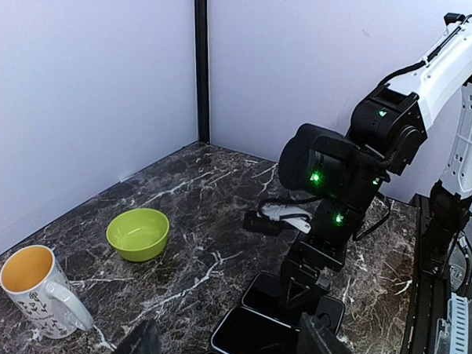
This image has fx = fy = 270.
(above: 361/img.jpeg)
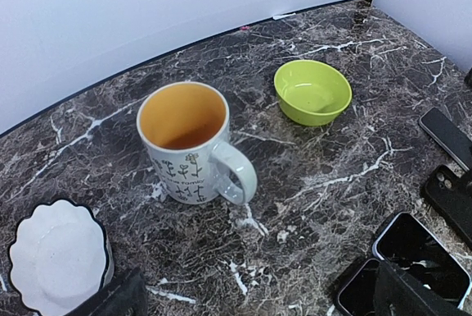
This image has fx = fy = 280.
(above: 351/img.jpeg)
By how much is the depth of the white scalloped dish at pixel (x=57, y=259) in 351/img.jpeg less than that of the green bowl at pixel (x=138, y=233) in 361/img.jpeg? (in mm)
236 millimeters
